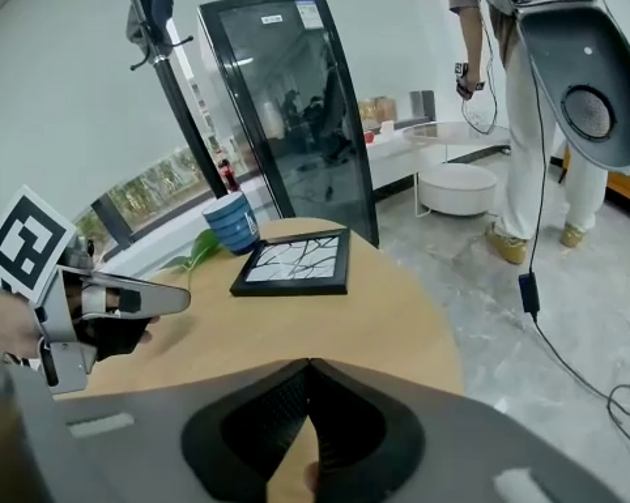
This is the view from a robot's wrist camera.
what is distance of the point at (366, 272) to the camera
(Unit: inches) It's 8.4 in away.
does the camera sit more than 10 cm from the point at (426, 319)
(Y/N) Y
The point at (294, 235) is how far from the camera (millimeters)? Depth: 296 mm.
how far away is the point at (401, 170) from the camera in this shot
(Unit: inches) Around 47.7 in.
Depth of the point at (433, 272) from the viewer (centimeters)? About 68.6 cm.
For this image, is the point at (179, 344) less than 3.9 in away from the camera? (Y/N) N
